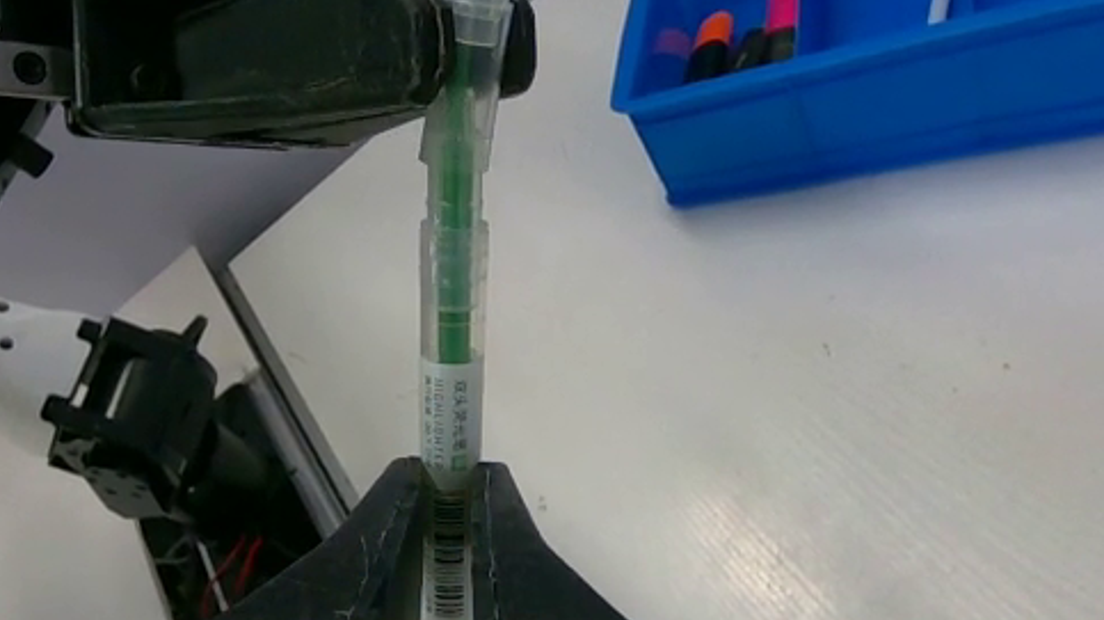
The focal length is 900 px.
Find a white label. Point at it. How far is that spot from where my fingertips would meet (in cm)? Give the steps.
Where the fingertips would meet: at (448, 484), depth ≈ 14.9 cm
White label: at (451, 403), depth ≈ 13.3 cm
Ahead = object depth - fingertip depth = 13.3 - 14.9 = -1.6 cm
Right of the fingertips ≈ 0.1 cm
Down from the fingertips ≈ -1.4 cm
Total distance = sqrt(ahead^2 + right^2 + down^2) = sqrt((-1.6)^2 + 0.1^2 + (-1.4)^2) = 2.1 cm
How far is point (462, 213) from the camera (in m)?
0.12
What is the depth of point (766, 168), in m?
0.49
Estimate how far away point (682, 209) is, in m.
0.53
